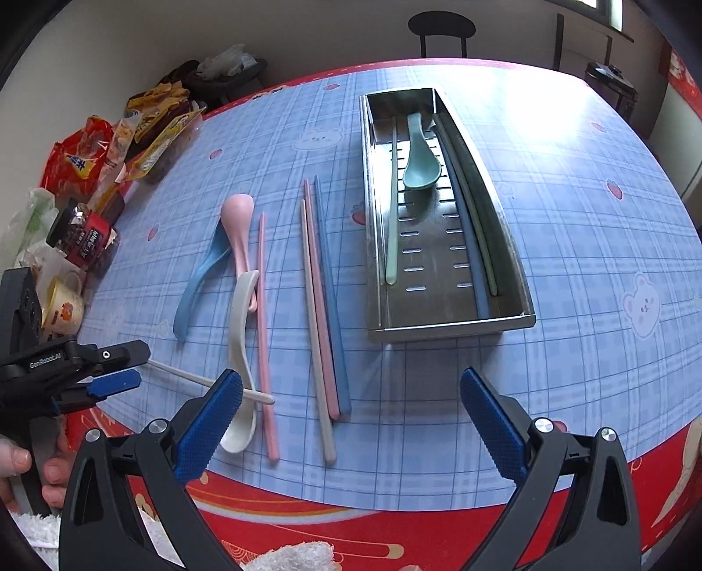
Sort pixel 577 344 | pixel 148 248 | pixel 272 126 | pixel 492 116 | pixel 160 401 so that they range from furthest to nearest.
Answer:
pixel 272 126
pixel 148 248
pixel 492 116
pixel 160 401
pixel 577 344

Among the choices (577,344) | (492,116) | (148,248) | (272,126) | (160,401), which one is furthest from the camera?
(272,126)

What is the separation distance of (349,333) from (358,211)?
111 mm

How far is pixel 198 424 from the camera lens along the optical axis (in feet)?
0.229

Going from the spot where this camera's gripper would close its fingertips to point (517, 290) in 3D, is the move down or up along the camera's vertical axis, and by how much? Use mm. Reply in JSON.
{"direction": "up", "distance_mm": 38}

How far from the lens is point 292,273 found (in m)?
0.225

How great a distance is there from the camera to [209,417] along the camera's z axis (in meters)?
0.077

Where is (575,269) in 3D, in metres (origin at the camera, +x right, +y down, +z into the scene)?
(0.187, -0.019, 0.164)

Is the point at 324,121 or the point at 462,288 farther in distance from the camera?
the point at 324,121

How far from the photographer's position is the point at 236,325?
19.1 centimetres

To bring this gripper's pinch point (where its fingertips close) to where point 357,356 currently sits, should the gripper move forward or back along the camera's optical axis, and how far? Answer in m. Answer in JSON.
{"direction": "forward", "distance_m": 0.055}

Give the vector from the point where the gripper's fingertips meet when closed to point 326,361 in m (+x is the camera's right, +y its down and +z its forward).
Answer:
(-0.017, 0.011, 0.053)

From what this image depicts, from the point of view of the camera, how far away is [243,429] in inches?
6.75

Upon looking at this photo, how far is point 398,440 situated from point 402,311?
89mm

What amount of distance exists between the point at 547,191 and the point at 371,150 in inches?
6.91

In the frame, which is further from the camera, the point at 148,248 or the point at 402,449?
the point at 148,248

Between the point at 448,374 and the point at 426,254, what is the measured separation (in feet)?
0.300

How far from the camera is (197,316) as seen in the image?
0.234 m

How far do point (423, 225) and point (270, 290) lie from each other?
138 millimetres

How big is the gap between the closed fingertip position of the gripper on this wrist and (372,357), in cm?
5.5

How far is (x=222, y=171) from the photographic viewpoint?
0.328 meters

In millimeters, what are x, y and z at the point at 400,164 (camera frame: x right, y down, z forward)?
(51, -129, 247)

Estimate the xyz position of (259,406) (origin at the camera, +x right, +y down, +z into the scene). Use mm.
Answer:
(-68, 87, 185)

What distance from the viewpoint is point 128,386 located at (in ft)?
0.586

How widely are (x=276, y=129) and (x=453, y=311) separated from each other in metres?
0.350

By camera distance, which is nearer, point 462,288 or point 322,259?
point 462,288

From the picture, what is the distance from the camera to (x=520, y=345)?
15.8 cm
